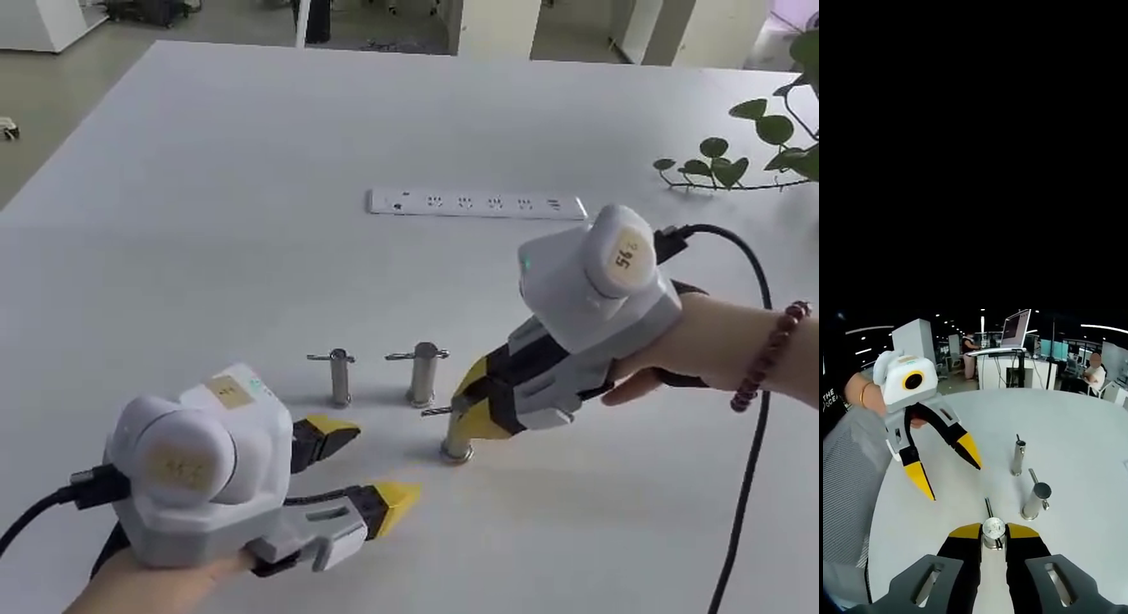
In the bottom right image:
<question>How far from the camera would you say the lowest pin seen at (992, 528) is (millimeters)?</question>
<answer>101 millimeters.</answer>
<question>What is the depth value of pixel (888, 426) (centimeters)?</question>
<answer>14.5 centimeters.</answer>
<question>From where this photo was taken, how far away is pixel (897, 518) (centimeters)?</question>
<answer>18.0 centimeters.</answer>
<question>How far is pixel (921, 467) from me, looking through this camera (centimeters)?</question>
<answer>14.2 centimeters.</answer>
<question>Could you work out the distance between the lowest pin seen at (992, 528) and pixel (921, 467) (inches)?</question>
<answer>3.9 inches.</answer>
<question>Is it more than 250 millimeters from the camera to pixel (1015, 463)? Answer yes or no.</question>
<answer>No.</answer>
